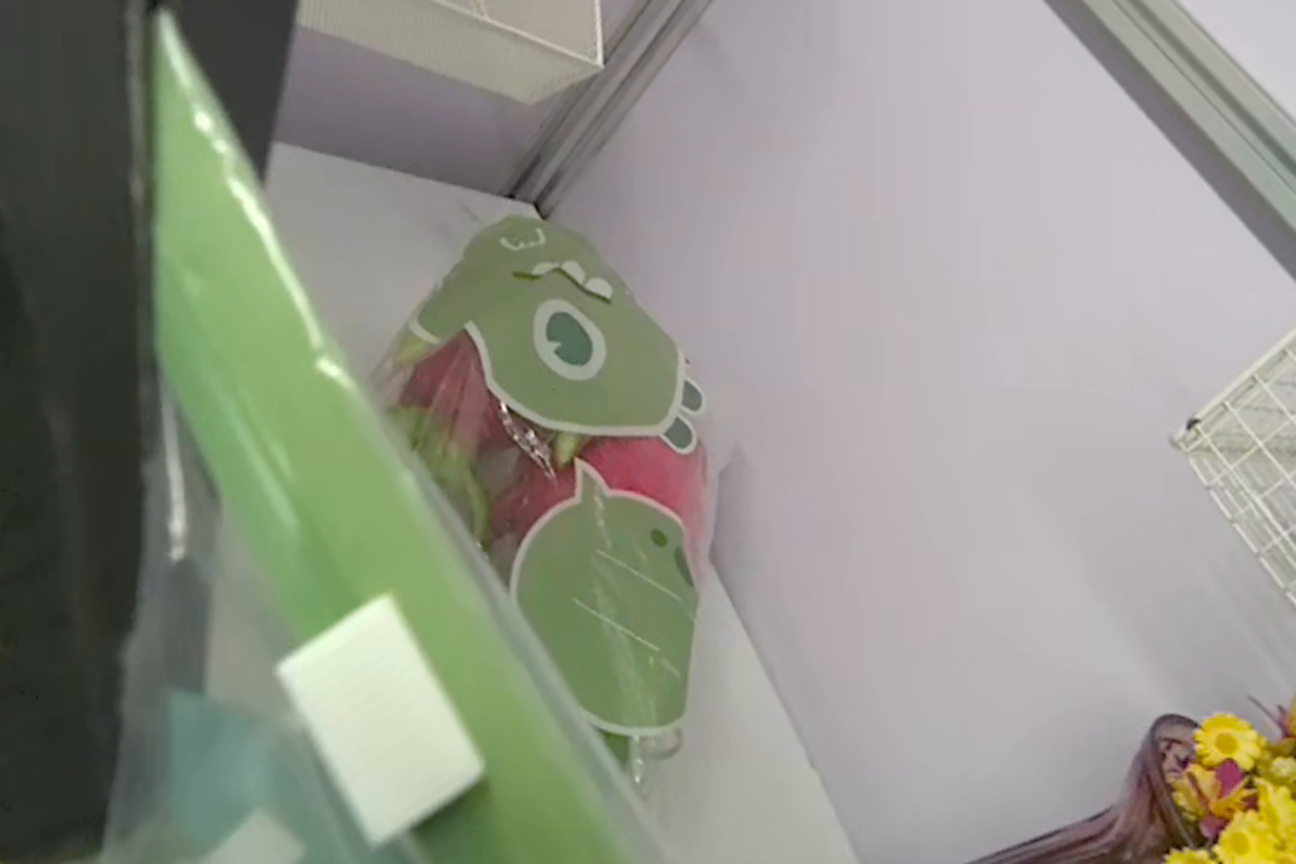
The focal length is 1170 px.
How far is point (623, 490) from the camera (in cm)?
57.8
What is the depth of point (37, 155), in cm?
8.1
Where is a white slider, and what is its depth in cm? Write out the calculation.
Location: (382, 713)
Endpoints: (328, 628), (433, 812)
Apparent size = √((433 - 328)² + (812 - 628)²) = 212 px
Actual size ≈ 1.3 cm
Distance = focal length · actual size / apparent size = 1170 · 1.3 / 212 = 7.2 cm
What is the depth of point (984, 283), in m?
0.666
